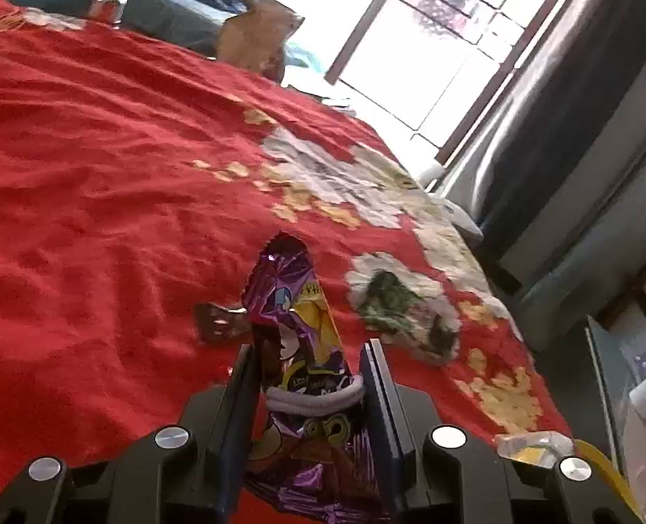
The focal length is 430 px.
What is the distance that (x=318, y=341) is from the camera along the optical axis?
0.327ft

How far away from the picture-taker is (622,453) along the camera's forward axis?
66.6 centimetres

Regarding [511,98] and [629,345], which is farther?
[511,98]

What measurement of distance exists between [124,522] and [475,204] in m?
2.051

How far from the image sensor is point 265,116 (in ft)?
1.498

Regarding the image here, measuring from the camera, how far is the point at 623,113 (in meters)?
1.564

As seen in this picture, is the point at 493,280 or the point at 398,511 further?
the point at 493,280

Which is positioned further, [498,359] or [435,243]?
[435,243]

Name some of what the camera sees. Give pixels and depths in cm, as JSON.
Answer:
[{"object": "purple wrapper", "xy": [306, 371], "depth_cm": 10.1}]

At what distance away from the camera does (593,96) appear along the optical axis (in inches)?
60.83

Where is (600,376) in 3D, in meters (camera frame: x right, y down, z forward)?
(0.747, 0.306, 0.937)

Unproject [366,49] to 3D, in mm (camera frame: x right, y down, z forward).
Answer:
(263, -1222, 2234)

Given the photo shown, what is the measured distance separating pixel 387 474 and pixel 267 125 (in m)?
0.428

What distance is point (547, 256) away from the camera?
1955 mm

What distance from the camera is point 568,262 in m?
1.679

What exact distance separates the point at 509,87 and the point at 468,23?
45.8 cm

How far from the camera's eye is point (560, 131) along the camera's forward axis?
164.8 centimetres

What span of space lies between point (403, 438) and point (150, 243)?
0.622 ft
